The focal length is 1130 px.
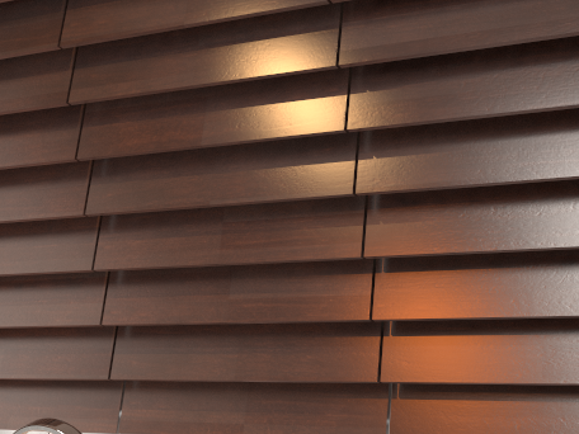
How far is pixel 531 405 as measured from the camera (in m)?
3.27

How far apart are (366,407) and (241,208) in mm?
729

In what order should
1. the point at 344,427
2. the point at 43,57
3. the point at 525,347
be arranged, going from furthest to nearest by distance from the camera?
the point at 43,57, the point at 344,427, the point at 525,347

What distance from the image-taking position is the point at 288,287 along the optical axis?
3.53 meters

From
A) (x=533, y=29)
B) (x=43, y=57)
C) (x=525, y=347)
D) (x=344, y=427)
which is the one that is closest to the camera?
(x=533, y=29)

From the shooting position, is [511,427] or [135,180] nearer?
[511,427]

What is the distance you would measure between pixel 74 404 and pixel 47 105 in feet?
3.48

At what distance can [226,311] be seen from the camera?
11.8 feet

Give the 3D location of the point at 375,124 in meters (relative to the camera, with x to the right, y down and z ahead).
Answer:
(0.25, -0.27, 3.25)

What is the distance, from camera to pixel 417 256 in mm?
3372

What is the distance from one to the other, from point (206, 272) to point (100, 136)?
57 centimetres

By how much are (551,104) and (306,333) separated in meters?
1.06

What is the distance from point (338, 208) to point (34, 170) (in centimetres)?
116

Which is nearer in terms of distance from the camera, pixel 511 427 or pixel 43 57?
pixel 511 427

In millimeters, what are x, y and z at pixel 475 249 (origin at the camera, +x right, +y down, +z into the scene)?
(520, 89, 3195)

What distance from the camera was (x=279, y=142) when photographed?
3500mm

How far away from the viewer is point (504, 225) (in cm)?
318

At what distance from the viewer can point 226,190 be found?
3.53m

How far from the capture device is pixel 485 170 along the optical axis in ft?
10.4

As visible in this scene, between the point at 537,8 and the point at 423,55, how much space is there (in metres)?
0.33

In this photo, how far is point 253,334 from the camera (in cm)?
364

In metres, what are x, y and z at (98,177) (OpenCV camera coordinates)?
(-0.65, -0.14, 3.78)

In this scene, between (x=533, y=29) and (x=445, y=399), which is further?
(x=445, y=399)
